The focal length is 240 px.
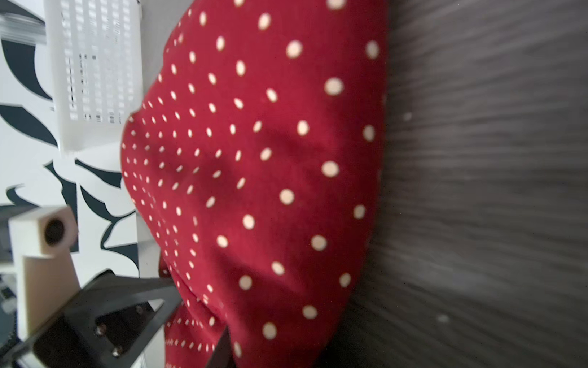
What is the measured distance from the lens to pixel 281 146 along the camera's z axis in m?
0.069

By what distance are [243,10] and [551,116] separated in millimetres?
73

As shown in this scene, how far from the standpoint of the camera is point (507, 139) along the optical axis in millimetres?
50

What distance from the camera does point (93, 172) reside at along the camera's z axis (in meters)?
0.579

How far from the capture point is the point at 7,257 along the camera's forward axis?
151 mm

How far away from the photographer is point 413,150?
2.49 inches

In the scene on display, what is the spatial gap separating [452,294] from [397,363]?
0.087ft

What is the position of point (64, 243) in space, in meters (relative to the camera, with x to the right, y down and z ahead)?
(-0.179, 0.044, 0.177)

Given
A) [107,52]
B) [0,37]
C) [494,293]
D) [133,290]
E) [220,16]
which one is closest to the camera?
[494,293]

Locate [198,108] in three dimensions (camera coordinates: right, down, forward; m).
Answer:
(-0.042, -0.031, 0.102)

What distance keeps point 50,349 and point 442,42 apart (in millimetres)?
254

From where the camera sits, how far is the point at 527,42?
0.047 m

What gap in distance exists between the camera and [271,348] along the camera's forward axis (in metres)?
0.067

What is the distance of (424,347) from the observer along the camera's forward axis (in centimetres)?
6.5

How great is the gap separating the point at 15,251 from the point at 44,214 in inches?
1.03

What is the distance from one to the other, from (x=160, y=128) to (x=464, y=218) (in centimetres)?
14.1

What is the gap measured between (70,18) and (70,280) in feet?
0.960

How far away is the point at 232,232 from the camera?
0.251ft

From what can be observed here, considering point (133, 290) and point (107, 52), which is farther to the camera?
point (107, 52)

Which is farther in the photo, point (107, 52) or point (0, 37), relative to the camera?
point (0, 37)

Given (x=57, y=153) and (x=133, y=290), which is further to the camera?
(x=57, y=153)

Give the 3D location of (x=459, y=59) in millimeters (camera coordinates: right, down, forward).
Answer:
(35, -25, 55)

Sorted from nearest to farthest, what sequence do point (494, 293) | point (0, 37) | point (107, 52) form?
point (494, 293)
point (107, 52)
point (0, 37)
